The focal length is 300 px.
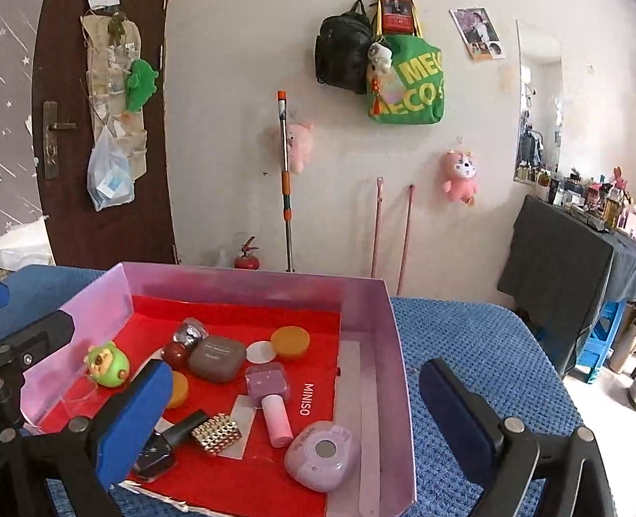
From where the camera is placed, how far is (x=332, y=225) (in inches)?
54.44

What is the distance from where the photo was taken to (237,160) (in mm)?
1299

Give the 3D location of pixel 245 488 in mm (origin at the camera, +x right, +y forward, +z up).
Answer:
(-46, 152, -153)

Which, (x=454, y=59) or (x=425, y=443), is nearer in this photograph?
(x=425, y=443)

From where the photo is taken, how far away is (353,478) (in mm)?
166

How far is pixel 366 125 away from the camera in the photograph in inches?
46.65

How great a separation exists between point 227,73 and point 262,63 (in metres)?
0.17

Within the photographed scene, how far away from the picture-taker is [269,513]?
13.6 cm

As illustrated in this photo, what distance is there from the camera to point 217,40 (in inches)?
41.42

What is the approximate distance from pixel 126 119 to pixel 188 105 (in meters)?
0.37

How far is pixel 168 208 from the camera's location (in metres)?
1.40

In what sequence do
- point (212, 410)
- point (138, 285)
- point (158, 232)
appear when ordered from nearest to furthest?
1. point (212, 410)
2. point (138, 285)
3. point (158, 232)

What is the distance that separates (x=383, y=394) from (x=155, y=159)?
1415 millimetres

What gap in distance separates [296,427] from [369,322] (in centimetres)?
13.7

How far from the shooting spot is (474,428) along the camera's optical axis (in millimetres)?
66

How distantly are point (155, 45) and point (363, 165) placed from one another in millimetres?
1153

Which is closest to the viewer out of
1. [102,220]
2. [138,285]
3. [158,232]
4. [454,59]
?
[138,285]

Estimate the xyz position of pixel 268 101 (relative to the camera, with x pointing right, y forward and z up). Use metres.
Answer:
(-0.202, 1.174, 0.694)

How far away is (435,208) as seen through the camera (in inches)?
51.12

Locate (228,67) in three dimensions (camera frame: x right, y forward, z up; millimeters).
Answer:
(-383, 1111, 876)

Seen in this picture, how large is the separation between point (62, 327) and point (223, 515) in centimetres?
12.8

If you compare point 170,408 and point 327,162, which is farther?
point 327,162

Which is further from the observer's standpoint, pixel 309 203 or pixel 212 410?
pixel 309 203
